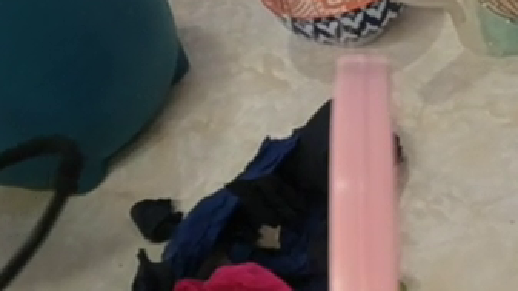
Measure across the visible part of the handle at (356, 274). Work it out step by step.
True size ≈ 1.0 cm
Edges: (331, 275), (397, 274)
Size in the image = √((397 − 331)² + (275 − 274)²) = 66 px
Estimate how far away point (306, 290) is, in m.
0.409
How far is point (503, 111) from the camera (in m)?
0.484
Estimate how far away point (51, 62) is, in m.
0.466
